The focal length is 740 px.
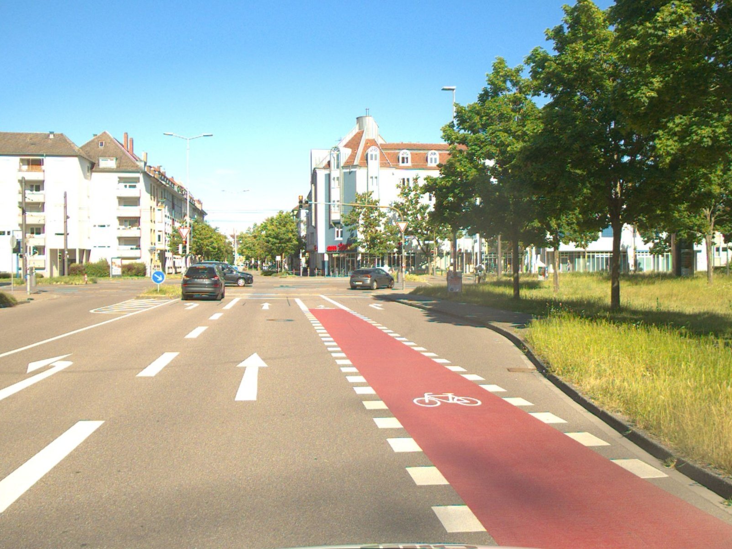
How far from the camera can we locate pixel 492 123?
30.8 metres

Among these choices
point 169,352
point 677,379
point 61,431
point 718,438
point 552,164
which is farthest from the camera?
point 552,164

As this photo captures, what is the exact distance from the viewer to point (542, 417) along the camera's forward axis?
7998 mm

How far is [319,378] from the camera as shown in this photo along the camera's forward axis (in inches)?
429

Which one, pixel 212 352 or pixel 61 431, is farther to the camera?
pixel 212 352

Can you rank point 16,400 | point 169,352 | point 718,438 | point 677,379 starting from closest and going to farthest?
point 718,438 < point 677,379 < point 16,400 < point 169,352

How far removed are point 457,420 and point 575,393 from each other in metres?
2.23

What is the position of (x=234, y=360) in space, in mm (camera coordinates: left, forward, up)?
(2271, 12852, -1425)

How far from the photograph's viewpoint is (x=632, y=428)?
7082mm

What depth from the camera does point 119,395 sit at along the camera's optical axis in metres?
9.31

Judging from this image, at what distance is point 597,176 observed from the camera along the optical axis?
1956 cm

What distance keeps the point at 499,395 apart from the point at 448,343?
22.1 feet

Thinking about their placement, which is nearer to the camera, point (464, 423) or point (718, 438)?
point (718, 438)

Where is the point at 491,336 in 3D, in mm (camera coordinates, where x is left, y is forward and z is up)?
(-3035, 17858, -1441)

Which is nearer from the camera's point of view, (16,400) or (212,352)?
(16,400)

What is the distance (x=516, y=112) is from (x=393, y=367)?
69.2ft

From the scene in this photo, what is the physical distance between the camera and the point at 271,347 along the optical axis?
15.2 metres

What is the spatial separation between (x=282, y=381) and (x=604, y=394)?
175 inches

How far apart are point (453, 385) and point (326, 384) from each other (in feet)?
5.78

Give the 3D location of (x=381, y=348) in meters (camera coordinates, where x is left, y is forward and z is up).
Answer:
(-0.32, 15.05, -1.44)

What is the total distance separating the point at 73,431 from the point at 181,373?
4004 millimetres

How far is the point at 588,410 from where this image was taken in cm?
834

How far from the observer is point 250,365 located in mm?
12321
